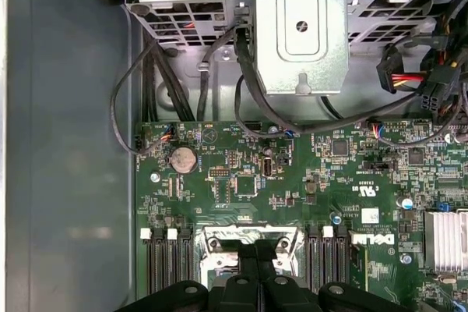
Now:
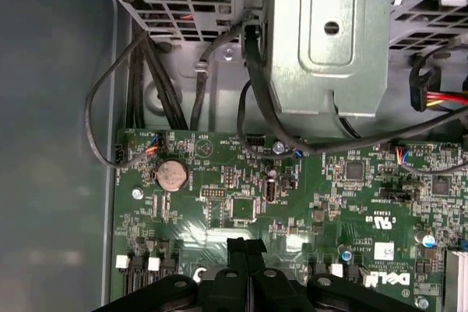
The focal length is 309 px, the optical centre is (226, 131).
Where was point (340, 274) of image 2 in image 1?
[330, 235]
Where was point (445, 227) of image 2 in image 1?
[422, 192]
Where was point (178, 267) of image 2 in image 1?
[193, 237]
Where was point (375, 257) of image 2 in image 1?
[363, 221]
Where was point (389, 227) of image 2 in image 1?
[373, 194]
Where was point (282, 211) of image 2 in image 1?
[279, 186]
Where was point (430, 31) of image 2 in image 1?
[391, 24]
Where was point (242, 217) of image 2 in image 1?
[245, 192]
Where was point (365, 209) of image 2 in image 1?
[351, 180]
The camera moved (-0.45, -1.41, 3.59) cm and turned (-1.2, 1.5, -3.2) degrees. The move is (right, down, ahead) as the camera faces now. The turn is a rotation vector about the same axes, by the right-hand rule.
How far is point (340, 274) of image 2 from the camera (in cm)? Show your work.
Same point in image 1: (330, 235)
Lens distortion: small
Corrected for the turn = (330, 235) rotated by (1.2, -1.5, 3.2) degrees = (315, 232)
Parallax in y = 232 − 274 = -42 px
Pixels from centre = 232 − 131 = 101 px
Depth = (focal length × move down − pixels from centre × move ahead) / parallax = (309 × (-1.41) − 101 × 3.59) / (-42) = (-435.69 − 362.59) / (-42) = -798.28 / (-42) = 19.0 cm
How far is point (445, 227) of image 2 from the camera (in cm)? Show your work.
Same point in image 1: (422, 192)
Lens distortion: small
Corrected for the turn = (422, 192) rotated by (1.2, -1.5, 3.2) degrees = (407, 195)
Parallax in x = 407 − 445 = -38 px
Pixels from centre = 407 − 226 = 181 px
Depth = (focal length × move right − pixels from centre × move ahead) / parallax = (309 × (-0.45) − 181 × 3.59) / (-38) = (-139.05 − 649.79) / (-38) = -788.84 / (-38) = 20.8 cm
